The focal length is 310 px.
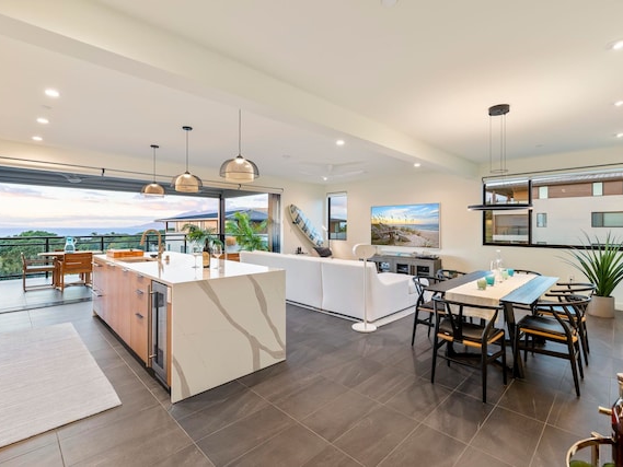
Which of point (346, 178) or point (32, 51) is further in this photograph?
point (346, 178)

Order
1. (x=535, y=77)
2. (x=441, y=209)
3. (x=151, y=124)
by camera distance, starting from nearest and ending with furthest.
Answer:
(x=535, y=77), (x=151, y=124), (x=441, y=209)

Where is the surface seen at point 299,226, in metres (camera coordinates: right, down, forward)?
(-0.34, -0.18, 8.44)

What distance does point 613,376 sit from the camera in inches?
110

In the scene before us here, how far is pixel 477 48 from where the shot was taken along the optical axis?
2353 mm

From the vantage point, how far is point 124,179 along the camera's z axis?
20.1 feet

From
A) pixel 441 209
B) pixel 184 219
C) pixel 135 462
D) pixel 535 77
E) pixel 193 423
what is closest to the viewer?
pixel 135 462

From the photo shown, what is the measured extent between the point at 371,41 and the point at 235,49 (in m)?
1.03

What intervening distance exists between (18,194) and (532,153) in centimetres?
1102

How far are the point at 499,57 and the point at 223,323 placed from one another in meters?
3.18

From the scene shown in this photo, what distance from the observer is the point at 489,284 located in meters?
3.35

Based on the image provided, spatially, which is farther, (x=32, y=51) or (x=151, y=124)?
(x=151, y=124)

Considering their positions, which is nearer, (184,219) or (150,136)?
(150,136)

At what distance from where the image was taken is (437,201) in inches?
277

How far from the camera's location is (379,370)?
292 cm

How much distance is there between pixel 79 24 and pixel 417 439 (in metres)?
3.32

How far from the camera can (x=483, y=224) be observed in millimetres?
6411

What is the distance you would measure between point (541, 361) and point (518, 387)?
77cm

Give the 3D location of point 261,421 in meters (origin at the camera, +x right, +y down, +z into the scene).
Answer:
(-0.36, 1.34, 2.16)

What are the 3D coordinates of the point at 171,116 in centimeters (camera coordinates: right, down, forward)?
(-173, -144, 374)

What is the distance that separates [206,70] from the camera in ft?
7.66

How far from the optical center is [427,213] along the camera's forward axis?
719 cm

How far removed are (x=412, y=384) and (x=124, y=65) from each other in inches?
131
